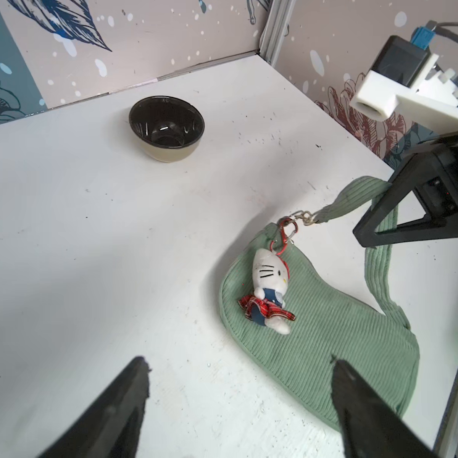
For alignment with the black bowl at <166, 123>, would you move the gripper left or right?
left
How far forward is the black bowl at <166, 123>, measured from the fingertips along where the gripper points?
about 39.7 cm
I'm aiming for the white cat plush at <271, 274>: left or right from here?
right
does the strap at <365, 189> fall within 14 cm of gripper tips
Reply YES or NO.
NO
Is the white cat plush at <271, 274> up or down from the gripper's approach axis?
down
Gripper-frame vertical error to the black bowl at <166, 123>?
up by 3.4 cm
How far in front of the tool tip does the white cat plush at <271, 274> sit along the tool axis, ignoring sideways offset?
about 18.4 cm
